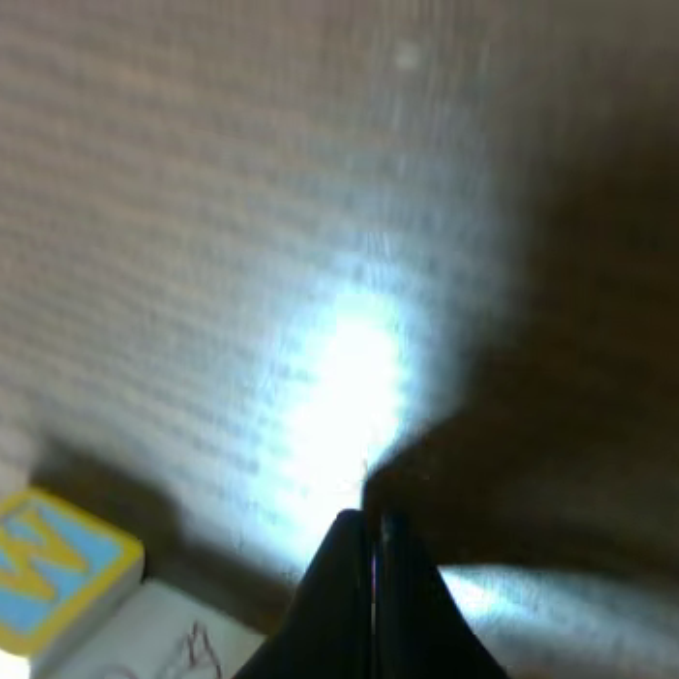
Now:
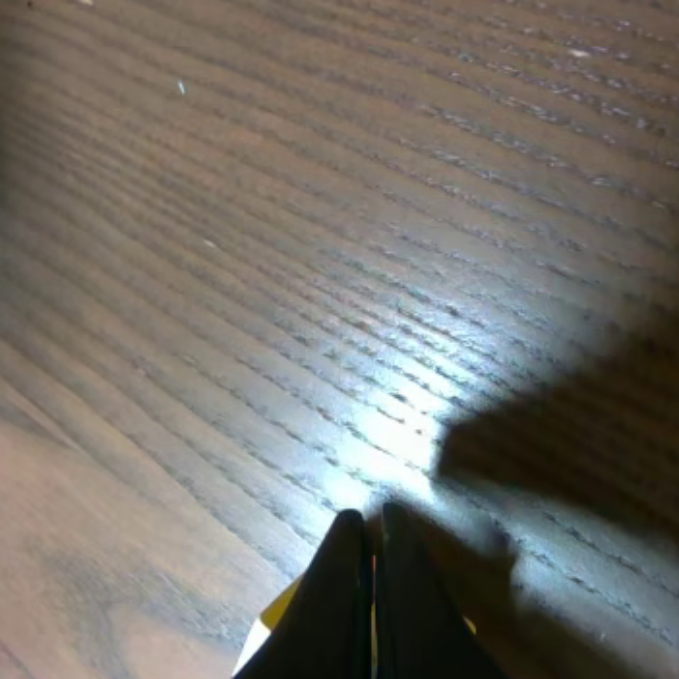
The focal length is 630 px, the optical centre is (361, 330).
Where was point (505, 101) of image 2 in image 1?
[38, 34]
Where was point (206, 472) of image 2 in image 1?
out of view
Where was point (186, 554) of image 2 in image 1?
out of view
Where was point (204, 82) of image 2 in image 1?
out of view
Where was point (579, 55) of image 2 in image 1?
out of view
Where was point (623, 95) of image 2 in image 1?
[127, 13]
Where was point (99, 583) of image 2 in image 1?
out of view
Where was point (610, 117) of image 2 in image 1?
[121, 36]
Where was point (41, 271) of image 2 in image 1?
out of view
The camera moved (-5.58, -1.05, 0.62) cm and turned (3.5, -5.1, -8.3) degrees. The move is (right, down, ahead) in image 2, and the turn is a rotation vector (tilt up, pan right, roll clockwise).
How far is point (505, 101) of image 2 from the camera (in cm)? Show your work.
Match in image 1: (38, 34)
Lens distortion: small
With the camera's turn undone = (38, 34) rotated by (-3.5, 5.1, 8.3) degrees = (153, 53)
Disparity in x = 153 - 505 = -352 px
Pixels from centre = 153 - 361 = -208 px
Depth = (focal length * move right - pixels from centre * move ahead) / disparity = (630 * (-5.58) - (-208) * 0.62) / (-352) = (-3515.4 - (-128.96)) / (-352) = -3386.44 / (-352) = 9.6 cm
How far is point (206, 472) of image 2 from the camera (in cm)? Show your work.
Match in image 1: out of view, so can't triangulate
Depth by eye: about 13.2 cm
